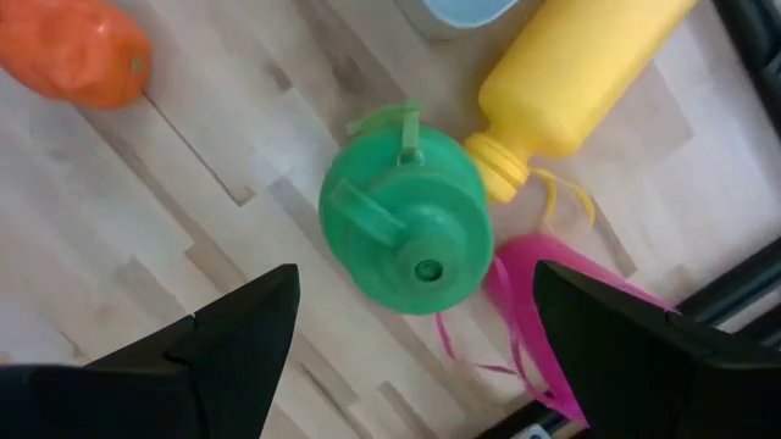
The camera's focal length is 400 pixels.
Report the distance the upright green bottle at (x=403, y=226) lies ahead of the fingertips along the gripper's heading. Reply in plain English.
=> Projected onto the approach axis, the distance from the fingertips to the upright green bottle at (x=403, y=226) comes to 0.7 cm.
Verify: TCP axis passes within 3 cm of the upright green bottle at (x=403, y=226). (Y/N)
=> Y
